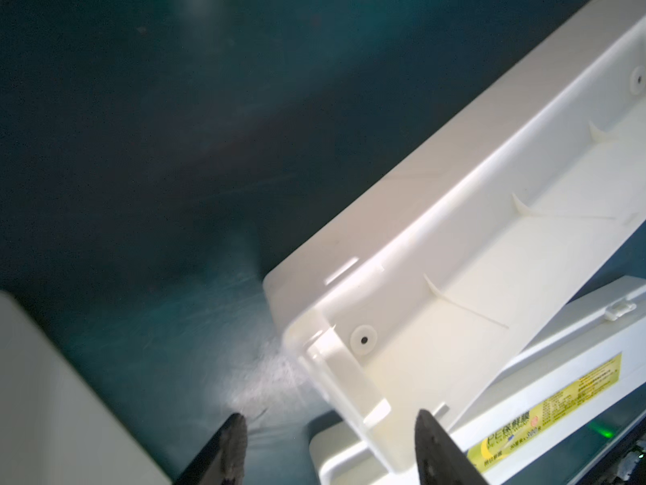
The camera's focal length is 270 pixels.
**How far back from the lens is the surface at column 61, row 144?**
110 millimeters

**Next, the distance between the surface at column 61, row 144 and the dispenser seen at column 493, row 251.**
226 millimeters

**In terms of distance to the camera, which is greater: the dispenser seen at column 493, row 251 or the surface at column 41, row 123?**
the dispenser seen at column 493, row 251

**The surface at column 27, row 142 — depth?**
107 millimeters

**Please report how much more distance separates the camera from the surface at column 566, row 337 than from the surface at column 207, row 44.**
87 millimeters

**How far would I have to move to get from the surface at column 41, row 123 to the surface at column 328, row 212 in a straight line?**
119 millimeters

